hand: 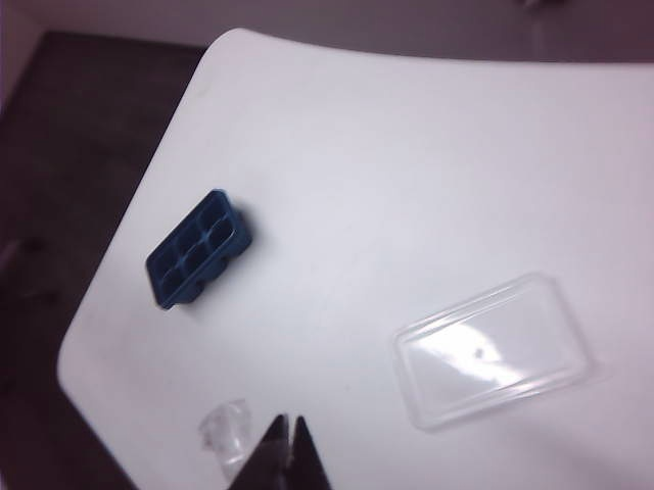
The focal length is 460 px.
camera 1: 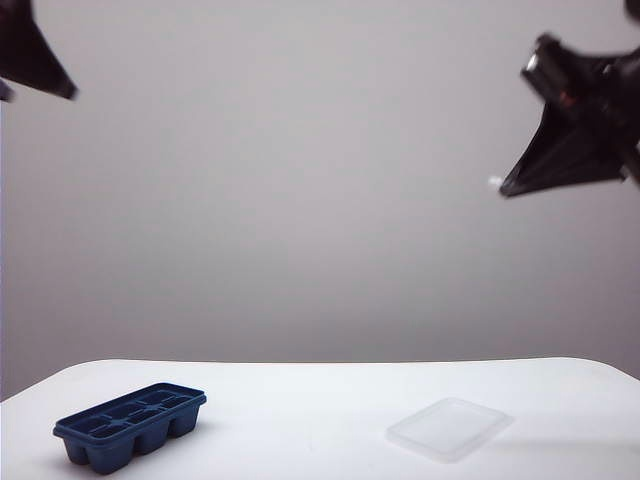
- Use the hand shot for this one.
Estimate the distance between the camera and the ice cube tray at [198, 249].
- I'd estimate 17.3 inches.
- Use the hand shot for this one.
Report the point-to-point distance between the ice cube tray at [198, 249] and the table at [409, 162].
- 8.4 inches or so.
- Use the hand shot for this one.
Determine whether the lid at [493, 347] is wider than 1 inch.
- Yes
